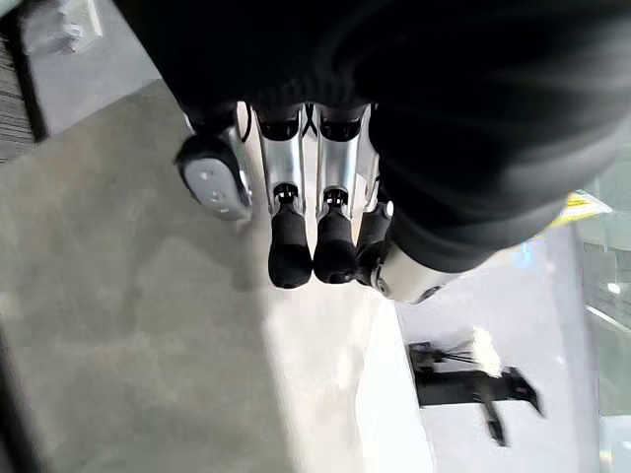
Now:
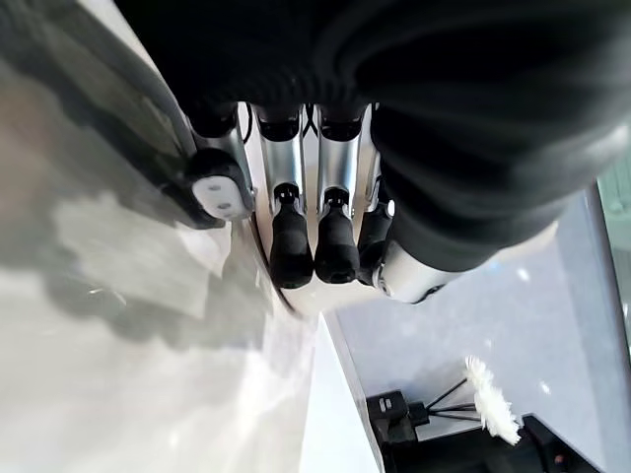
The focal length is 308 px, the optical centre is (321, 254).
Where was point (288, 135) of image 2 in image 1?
on the gripper
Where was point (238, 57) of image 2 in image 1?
on the gripper
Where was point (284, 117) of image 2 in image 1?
on the gripper
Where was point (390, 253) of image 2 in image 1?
on the gripper
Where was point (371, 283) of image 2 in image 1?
on the gripper
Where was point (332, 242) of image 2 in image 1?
on the gripper
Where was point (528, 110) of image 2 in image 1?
on the gripper
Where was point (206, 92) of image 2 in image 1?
on the gripper
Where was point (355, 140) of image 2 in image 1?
on the gripper
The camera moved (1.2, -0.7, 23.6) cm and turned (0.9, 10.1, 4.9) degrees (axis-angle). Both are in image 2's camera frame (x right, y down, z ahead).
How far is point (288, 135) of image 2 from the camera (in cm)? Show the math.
Match in image 1: it moves with the camera, so can't triangulate
Depth ≈ 12.4 cm
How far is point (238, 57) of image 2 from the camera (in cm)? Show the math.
Match in image 1: it moves with the camera, so can't triangulate
Depth ≈ 5.9 cm
